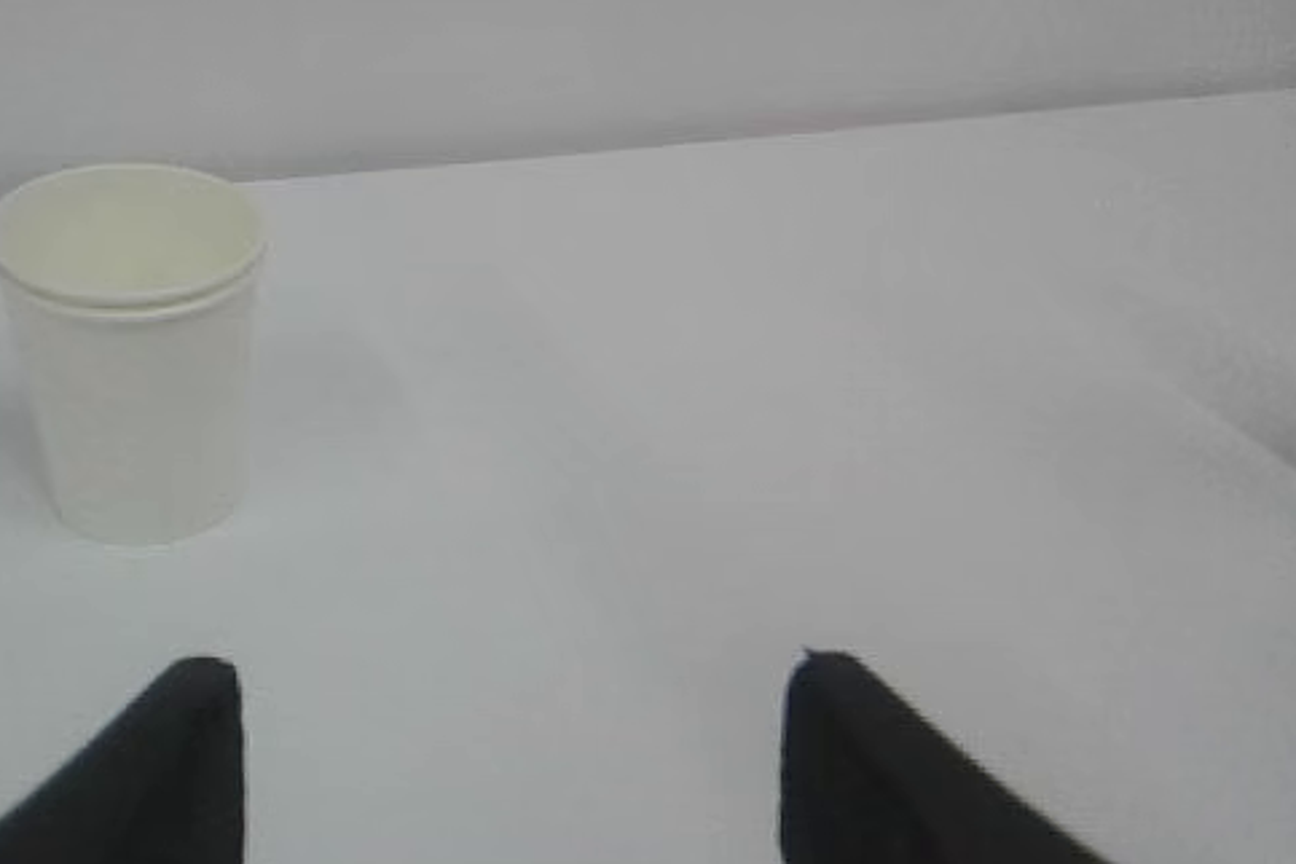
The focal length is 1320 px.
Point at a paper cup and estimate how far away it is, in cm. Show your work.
Location: (124, 264)
Edge pixels: (124, 167), (124, 543)
Size in pixels = 543 - 167 = 376 px
Physical size ~ 10.3 cm
Depth = focal length * physical size / size in pixels = 1320 * 10.3 / 376 = 36.2 cm
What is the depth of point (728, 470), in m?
0.415
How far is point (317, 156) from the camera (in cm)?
59.5
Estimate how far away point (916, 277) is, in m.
0.538
